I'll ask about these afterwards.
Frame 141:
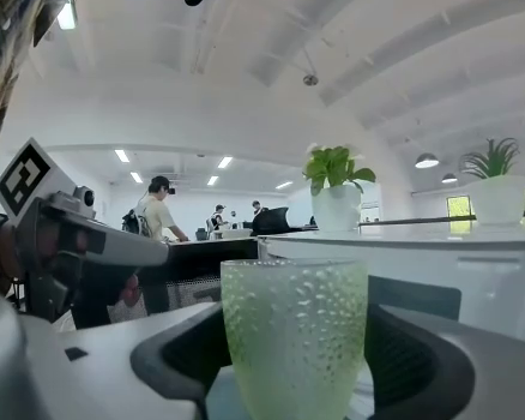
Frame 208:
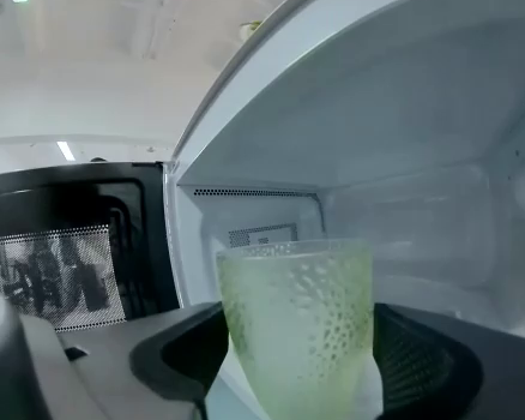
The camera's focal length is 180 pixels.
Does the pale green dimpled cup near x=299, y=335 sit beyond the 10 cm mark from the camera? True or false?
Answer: false
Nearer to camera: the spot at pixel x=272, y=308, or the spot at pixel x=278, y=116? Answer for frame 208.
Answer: the spot at pixel x=272, y=308
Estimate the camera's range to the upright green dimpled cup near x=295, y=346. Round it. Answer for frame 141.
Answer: approx. 6 cm
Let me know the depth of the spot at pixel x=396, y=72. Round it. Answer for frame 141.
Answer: approx. 215 cm
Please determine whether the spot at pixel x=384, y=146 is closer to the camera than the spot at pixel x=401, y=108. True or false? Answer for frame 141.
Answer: false
